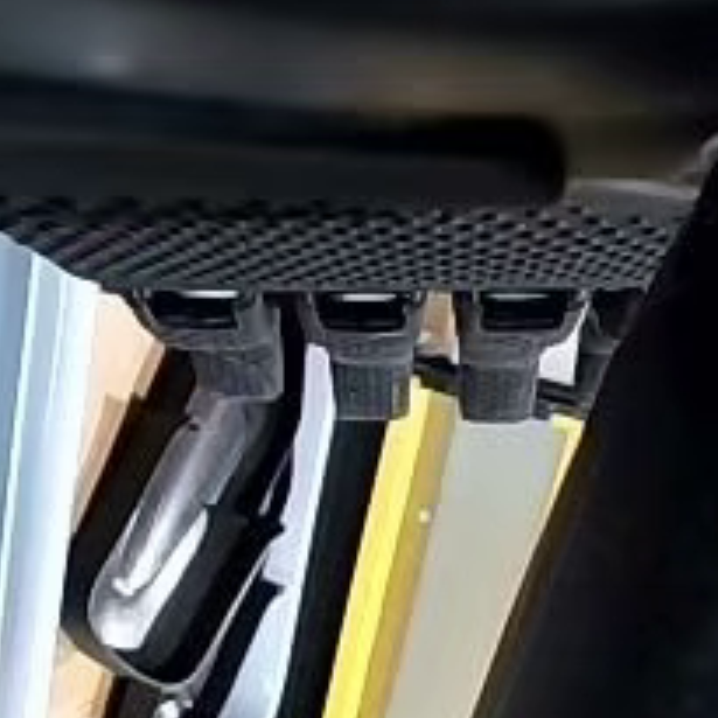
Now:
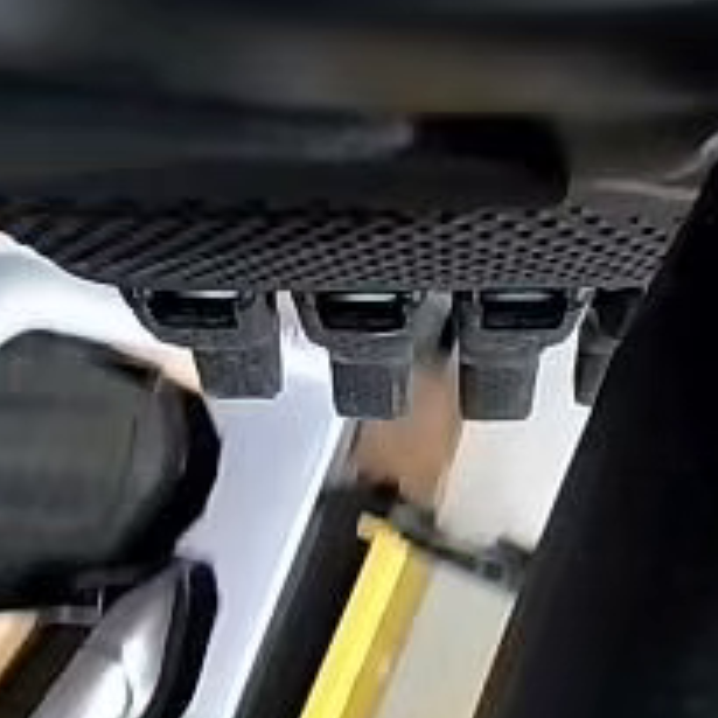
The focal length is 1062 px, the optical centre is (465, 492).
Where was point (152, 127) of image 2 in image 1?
on the gripper
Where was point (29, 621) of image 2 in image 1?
[165, 344]
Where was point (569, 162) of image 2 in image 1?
on the gripper
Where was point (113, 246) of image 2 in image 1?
on the gripper
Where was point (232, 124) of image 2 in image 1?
on the gripper
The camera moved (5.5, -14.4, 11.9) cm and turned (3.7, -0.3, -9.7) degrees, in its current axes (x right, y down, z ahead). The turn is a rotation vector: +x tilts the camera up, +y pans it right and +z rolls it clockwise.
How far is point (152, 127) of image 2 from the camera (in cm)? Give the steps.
In image 1: it moves with the camera, so can't triangulate
Depth by eye ≈ 5.8 cm
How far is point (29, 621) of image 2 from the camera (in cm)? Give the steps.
In image 1: (165, 344)
Lens distortion: small
Without the rotation = (165, 344) rotated by (-3.7, 0.3, 9.7) degrees = (197, 366)
Disparity in y = 366 − 621 = -255 px
Pixels from centre = 366 − 492 = -126 px
Depth = (focal length × move down − pixels from centre × move ahead) ÷ disparity = (1062 × (-14.4) − (-126) × 11.9) ÷ (-255) = (-15292.8 − (-1499.4)) ÷ (-255) = -13793.4 ÷ (-255) = 54.1 cm
